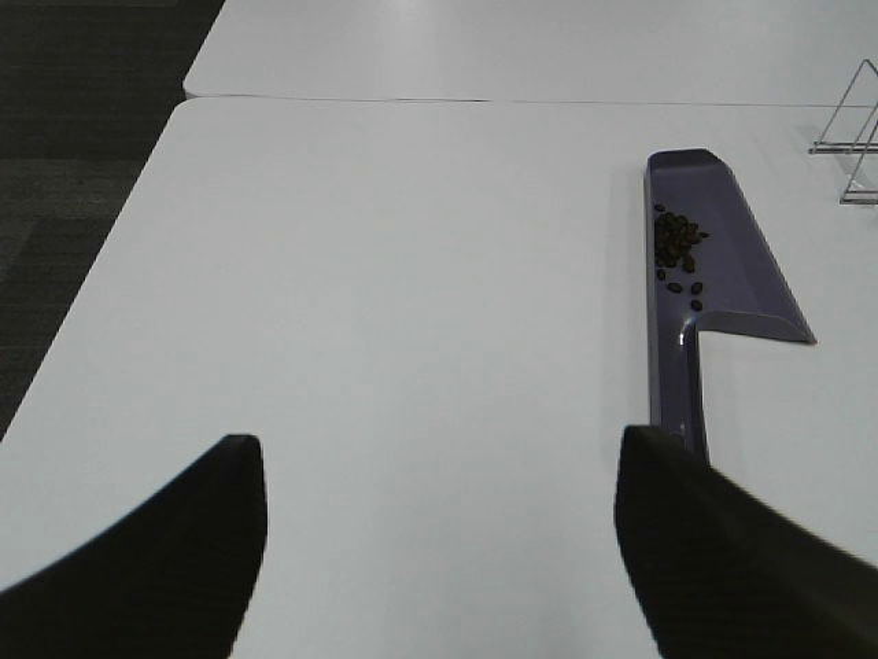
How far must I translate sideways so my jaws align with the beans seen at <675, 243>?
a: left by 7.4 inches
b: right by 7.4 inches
b
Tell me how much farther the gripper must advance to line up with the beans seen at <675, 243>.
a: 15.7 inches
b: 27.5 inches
a
